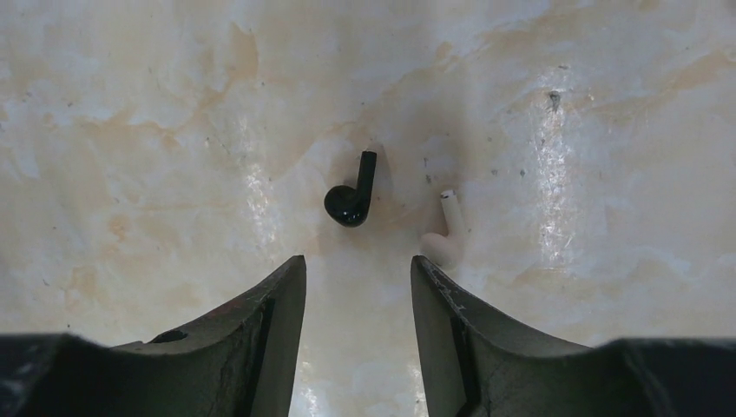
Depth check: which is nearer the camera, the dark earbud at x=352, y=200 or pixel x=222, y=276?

dark earbud at x=352, y=200

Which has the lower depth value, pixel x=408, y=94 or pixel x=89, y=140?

pixel x=408, y=94

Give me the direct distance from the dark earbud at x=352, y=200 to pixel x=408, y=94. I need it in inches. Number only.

1.8

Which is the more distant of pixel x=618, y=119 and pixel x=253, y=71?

pixel x=253, y=71

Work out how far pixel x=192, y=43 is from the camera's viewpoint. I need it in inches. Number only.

5.9

